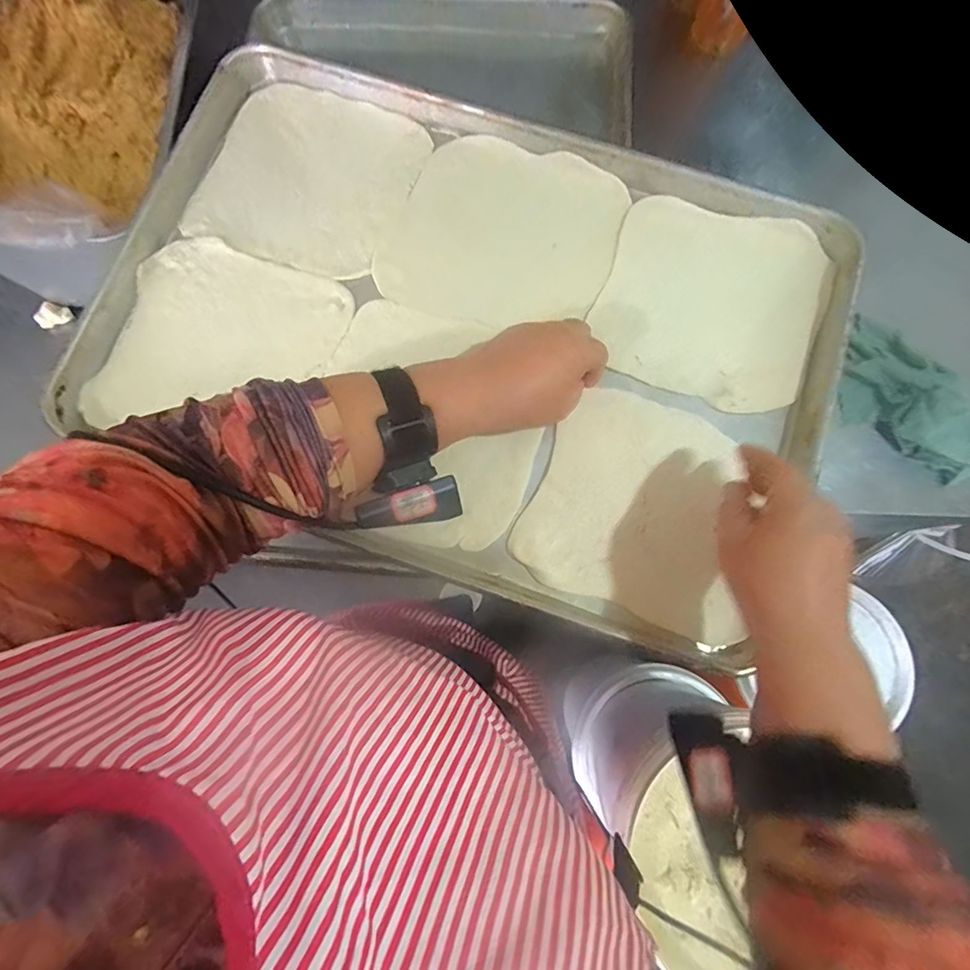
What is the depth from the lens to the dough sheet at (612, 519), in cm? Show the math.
Edges: (507, 543), (745, 634)
Real span across the view ≈ 20.7 cm
Apparent span = √((745 - 507)² + (634 - 543)²) = 255 px
Focal length ≈ 480 px
Depth = focal length · real span / apparent span = 480 · 20.7 / 255 = 39.0 cm
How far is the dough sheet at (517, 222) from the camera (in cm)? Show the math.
Edges: (405, 204), (611, 269)
Real span across the view ≈ 19.9 cm
Apparent span = √((611 - 405)² + (269 - 204)²) = 216 px
Depth = focal length · real span / apparent span = 480 · 19.9 / 216 = 44.2 cm
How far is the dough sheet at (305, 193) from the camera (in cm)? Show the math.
Edges: (218, 153), (402, 208)
Real span across the view ≈ 18.1 cm
Apparent span = √((402 - 218)² + (208 - 153)²) = 192 px
Depth = focal length · real span / apparent span = 480 · 18.1 / 192 = 45.2 cm
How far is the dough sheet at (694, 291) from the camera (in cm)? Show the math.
Edges: (599, 292), (810, 346)
Real span across the view ≈ 19.3 cm
Apparent span = √((810 - 599)² + (346 - 292)²) = 218 px
Depth = focal length · real span / apparent span = 480 · 19.3 / 218 = 42.5 cm
